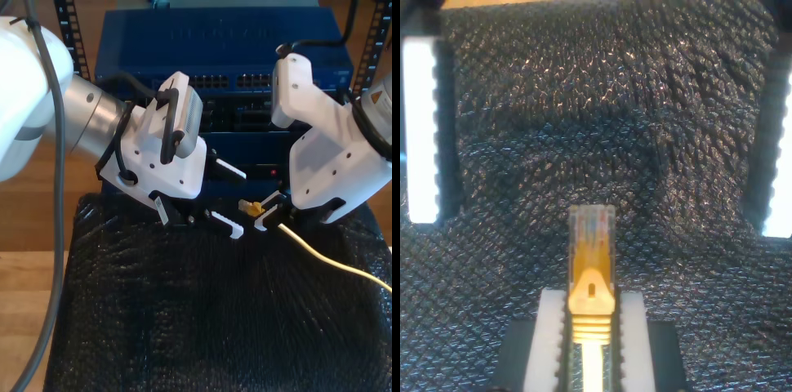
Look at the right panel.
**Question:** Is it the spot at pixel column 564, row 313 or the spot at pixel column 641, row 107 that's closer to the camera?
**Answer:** It's the spot at pixel column 564, row 313.

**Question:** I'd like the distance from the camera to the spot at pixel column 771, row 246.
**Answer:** Looks like 400 mm.

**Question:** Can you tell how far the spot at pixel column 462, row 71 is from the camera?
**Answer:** Estimated at 435 mm.

